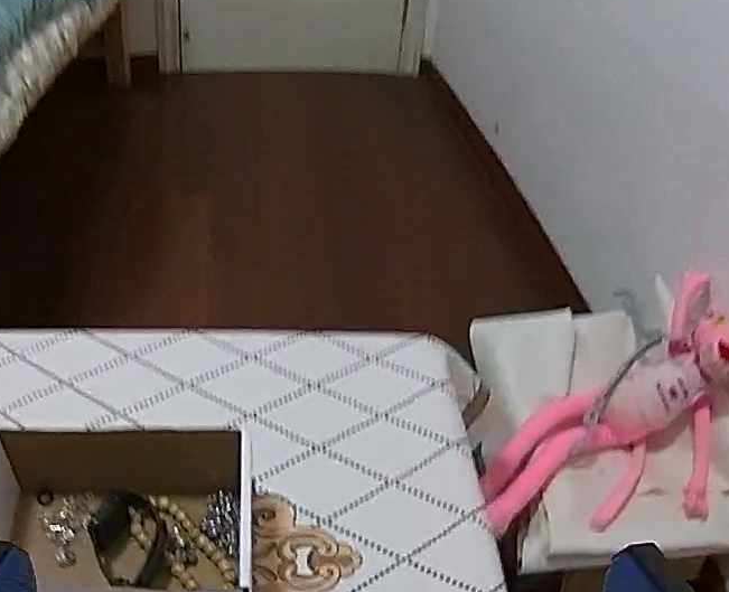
What's the camera's distance to the point at [235, 472]?
[a] 0.46 metres [b] 0.81 metres
Answer: a
Camera distance of the point at [526, 152]?
[a] 0.85 metres [b] 0.46 metres [c] 3.00 metres [d] 1.60 metres
Answer: d
What's the camera's distance to the point at [408, 316]?
[a] 0.77 metres [b] 1.37 metres
Answer: b
From where this photo was taken, how far away is the point at [416, 261]?
[a] 3.16 metres [b] 1.52 metres [c] 6.57 metres
Answer: b
